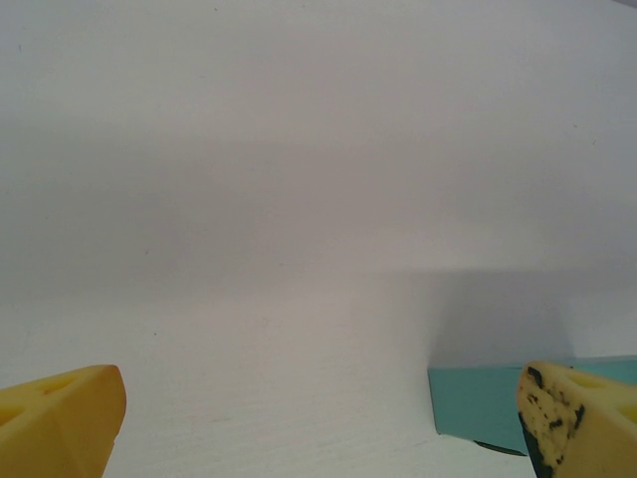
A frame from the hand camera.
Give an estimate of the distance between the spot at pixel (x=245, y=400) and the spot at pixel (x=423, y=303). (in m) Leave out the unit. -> 0.140
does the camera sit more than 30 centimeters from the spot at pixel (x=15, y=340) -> nope
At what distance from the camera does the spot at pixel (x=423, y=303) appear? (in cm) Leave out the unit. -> 28.1
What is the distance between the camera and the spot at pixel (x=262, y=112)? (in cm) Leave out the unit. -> 28.1
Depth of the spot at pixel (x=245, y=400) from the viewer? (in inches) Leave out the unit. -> 8.6
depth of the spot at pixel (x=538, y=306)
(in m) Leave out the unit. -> 0.321
